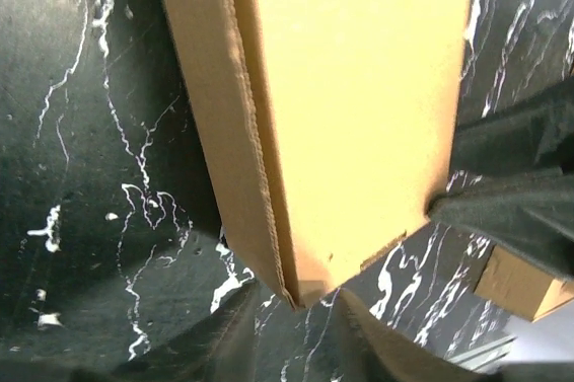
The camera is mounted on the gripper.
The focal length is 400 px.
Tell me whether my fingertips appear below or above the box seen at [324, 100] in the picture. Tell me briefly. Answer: The fingertips appear below the box seen at [324, 100] in the picture.
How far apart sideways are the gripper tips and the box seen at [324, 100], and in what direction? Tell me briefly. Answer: Around 0.8 centimeters to the right.
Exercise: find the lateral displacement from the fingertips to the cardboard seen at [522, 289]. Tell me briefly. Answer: My estimate is 22.4 centimeters to the right.
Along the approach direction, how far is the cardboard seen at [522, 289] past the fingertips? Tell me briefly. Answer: Estimated 14.1 centimeters.
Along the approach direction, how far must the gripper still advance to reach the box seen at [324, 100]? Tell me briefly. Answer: Roughly 2.2 centimeters ahead of the tips.
